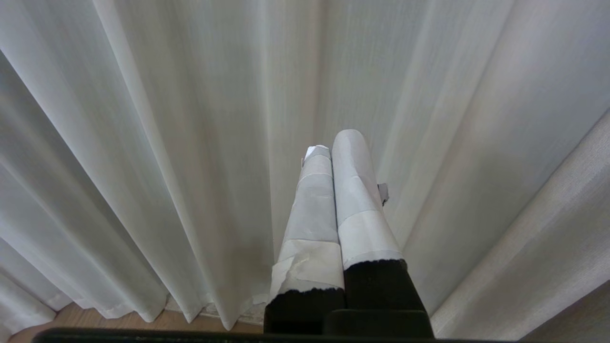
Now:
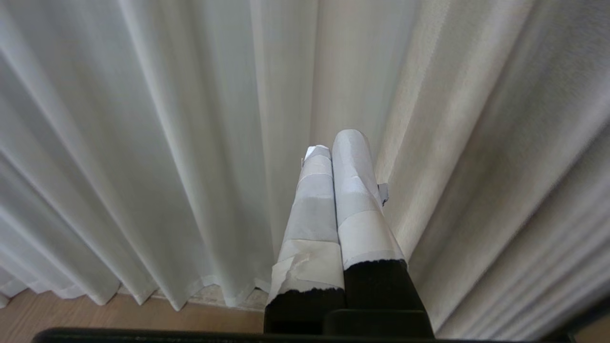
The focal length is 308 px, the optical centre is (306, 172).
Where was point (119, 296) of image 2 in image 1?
[167, 313]
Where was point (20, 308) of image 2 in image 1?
[66, 324]
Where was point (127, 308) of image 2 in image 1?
[176, 326]
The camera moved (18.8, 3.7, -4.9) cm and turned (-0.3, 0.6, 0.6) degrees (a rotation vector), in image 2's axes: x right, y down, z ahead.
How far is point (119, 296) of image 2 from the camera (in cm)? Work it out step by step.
Same point in image 1: (167, 313)
Lens distortion: small
With the camera's turn undone = (167, 313) rotated by (0.3, -0.6, -0.6) degrees = (165, 313)
Parallax in x = 165 - 119 = 46 px
Pixels from centre = 165 - 306 = -141 px
Depth = (focal length * move right - pixels from centre * move ahead) / parallax = (308 * 18.8 - (-141) * (-4.9)) / 46 = (5790.4 - 690.9) / 46 = 5099.5 / 46 = 110.9 cm
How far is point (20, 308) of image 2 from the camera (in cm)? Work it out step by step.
Same point in image 1: (66, 324)
Lens distortion: small
With the camera's turn undone = (66, 324) rotated by (0.3, -0.6, -0.6) degrees = (63, 326)
Parallax in x = 63 - 20 = 43 px
Pixels from centre = 63 - 306 = -243 px
Depth = (focal length * move right - pixels from centre * move ahead) / parallax = (308 * 18.8 - (-243) * (-4.9)) / 43 = (5790.4 - 1190.7) / 43 = 4599.7 / 43 = 107.0 cm
